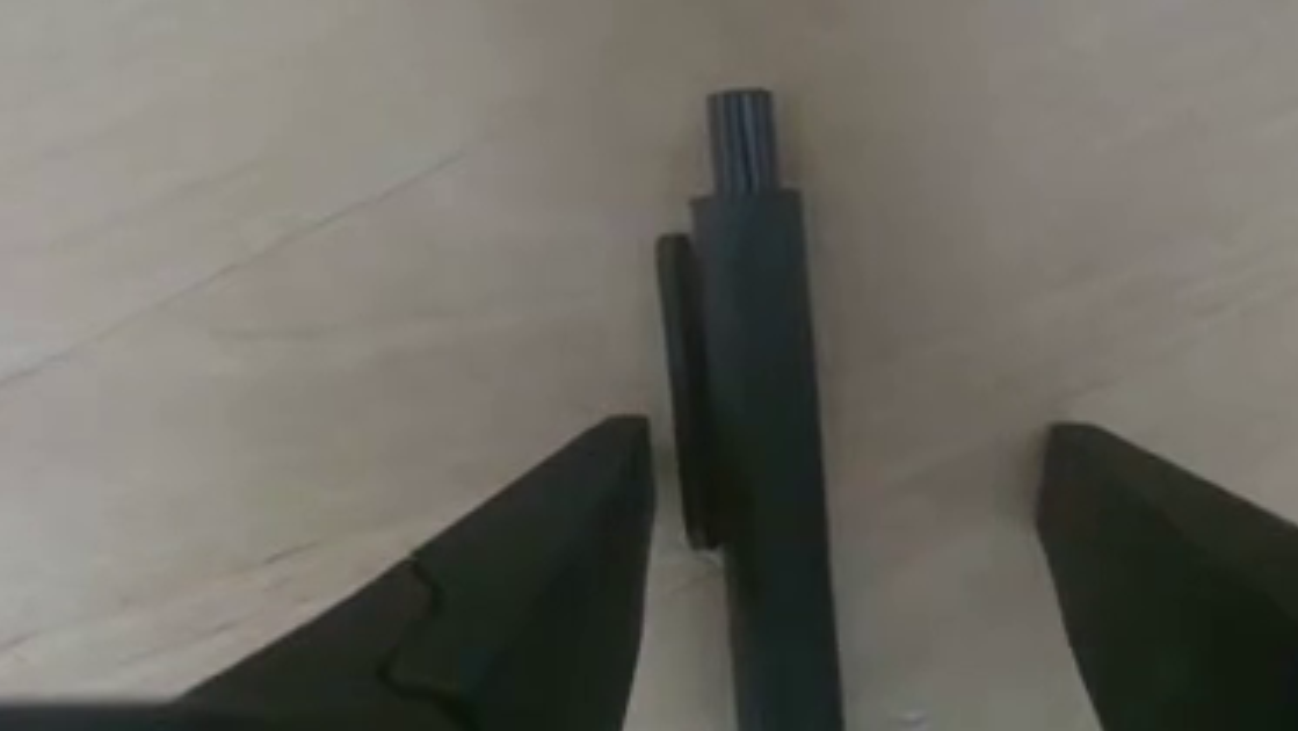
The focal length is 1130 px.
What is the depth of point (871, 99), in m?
0.111
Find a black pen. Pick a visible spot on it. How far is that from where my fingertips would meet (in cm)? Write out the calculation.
Where the fingertips would meet: pixel (879, 465), depth ≈ 10.9 cm
Black pen: pixel (777, 516), depth ≈ 10.4 cm
Ahead = object depth - fingertip depth = 10.4 - 10.9 = -0.5 cm
Right of the fingertips ≈ -1.0 cm
Down from the fingertips ≈ 0.4 cm
Total distance = √(ahead² + right² + down²) = √((-0.5)² + (-1.0)² + 0.4²) = 1.2 cm
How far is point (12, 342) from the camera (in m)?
0.114
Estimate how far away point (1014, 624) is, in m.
0.110
